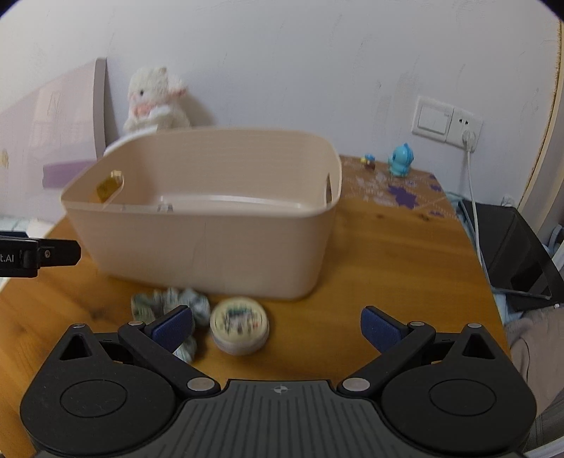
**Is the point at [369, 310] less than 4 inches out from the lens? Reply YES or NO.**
NO

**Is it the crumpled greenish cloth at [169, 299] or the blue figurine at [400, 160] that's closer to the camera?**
the crumpled greenish cloth

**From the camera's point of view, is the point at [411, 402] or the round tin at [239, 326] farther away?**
It would be the round tin at [239, 326].

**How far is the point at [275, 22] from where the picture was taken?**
About 398 millimeters.

